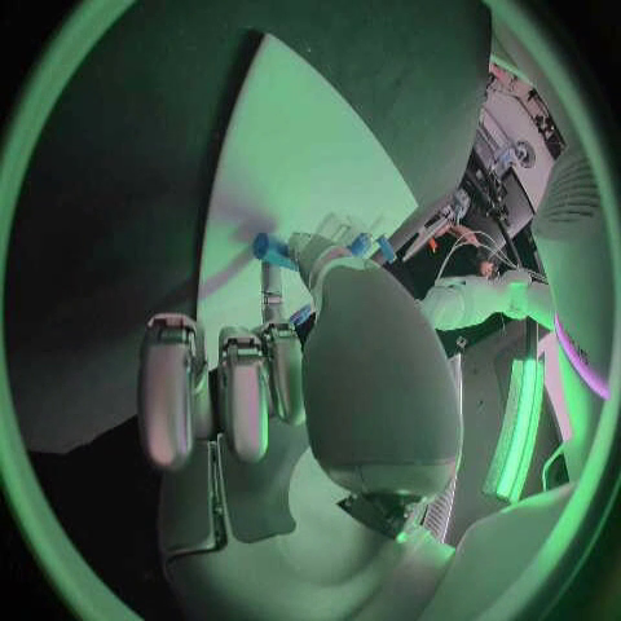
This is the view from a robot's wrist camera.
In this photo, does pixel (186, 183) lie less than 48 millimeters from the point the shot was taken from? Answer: no
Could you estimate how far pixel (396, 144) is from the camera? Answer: 118 millimeters
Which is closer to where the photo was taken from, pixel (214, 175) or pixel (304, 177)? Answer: pixel (214, 175)
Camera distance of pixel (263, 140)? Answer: 66 millimeters
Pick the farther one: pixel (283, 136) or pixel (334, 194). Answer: pixel (334, 194)
